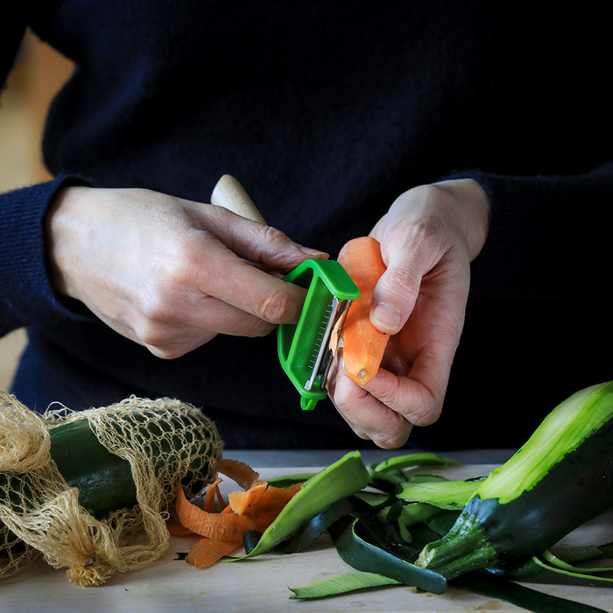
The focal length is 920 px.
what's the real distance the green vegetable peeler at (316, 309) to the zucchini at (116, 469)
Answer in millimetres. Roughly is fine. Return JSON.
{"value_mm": 132}

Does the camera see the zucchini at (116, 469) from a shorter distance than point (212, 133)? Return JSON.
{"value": true}

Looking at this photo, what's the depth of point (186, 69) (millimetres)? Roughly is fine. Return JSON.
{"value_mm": 635}

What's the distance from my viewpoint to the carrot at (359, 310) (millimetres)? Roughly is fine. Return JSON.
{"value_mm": 472}

